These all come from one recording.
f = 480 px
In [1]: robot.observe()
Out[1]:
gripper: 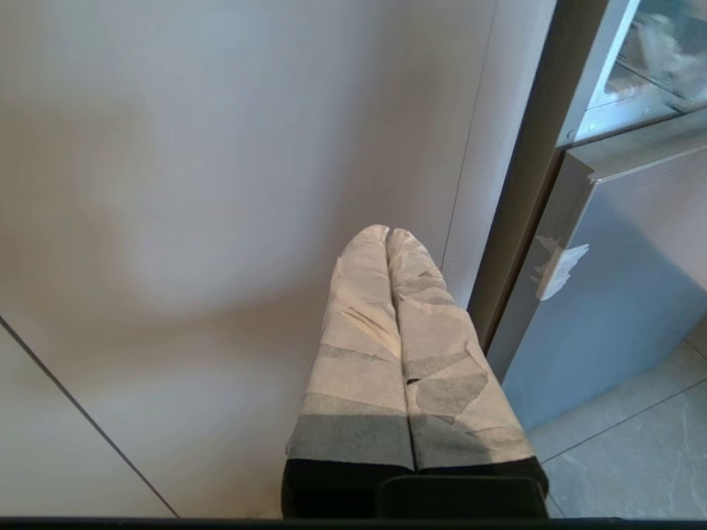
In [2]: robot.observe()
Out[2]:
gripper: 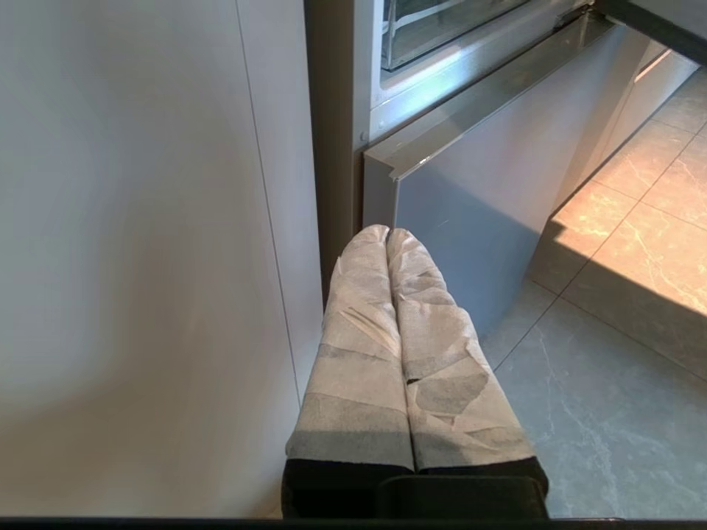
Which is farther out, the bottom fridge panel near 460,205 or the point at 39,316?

the bottom fridge panel near 460,205

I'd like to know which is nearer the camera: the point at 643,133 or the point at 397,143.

the point at 397,143

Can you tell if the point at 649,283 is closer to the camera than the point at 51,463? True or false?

false

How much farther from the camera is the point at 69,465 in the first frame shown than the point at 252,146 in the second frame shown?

0.147 m

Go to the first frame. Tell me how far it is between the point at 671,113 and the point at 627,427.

~0.857 m

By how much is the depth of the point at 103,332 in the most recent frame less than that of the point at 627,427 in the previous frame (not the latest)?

0.755 m

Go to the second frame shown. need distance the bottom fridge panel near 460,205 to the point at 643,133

~1.753 m

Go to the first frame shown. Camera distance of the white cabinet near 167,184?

~0.382 m

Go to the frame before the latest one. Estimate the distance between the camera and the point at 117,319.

~0.456 m

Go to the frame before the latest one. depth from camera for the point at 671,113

~0.597 m

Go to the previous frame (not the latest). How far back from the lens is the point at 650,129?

~0.574 m

